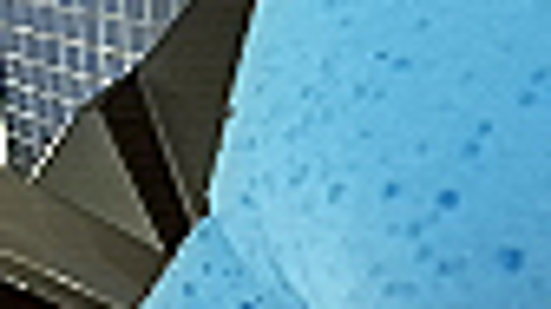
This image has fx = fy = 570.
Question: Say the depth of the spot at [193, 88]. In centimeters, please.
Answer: Roughly 45.2 centimeters from the viewpoint.

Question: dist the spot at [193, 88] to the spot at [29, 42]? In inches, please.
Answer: approx 27.6 inches

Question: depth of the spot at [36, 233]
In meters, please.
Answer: The depth is 0.248 meters.

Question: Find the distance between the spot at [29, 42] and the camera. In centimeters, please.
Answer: Approximately 103.0 centimeters.

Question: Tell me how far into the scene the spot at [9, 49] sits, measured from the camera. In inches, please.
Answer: 42.4 inches from the camera.

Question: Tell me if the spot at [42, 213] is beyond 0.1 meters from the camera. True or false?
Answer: true

